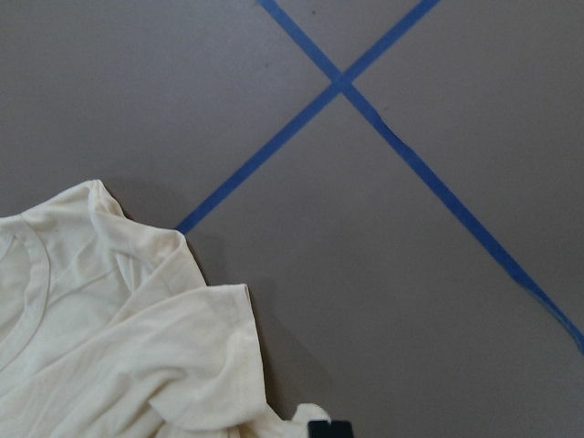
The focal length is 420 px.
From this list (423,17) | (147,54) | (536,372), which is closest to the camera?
(536,372)

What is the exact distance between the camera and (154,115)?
0.346m

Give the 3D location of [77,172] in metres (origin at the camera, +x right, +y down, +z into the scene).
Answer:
(-0.181, -0.038, 0.354)

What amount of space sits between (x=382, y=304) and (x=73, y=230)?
258 millimetres

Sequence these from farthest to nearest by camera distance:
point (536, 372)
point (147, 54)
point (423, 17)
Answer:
point (147, 54)
point (423, 17)
point (536, 372)

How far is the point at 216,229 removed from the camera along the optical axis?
33.3 centimetres

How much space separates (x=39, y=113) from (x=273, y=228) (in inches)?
8.97

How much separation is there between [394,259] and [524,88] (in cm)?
15.6

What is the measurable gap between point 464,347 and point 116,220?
27.8cm

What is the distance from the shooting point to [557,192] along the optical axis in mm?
298

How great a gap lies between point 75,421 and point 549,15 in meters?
0.480

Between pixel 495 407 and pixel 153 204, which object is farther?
pixel 153 204

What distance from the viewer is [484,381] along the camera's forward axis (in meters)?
0.297

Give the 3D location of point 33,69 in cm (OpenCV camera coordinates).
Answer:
(-22.6, -12.9, 36.5)

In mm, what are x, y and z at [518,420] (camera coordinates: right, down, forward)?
(157, 141, 293)

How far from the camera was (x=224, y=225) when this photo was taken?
333 mm

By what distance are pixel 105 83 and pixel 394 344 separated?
31.3cm

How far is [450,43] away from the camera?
31.5 centimetres

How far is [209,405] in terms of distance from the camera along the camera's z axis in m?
0.313

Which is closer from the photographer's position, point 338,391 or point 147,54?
point 338,391

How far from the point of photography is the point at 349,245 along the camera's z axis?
31.7 centimetres

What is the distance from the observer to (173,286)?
323 millimetres

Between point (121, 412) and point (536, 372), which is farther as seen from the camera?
point (121, 412)
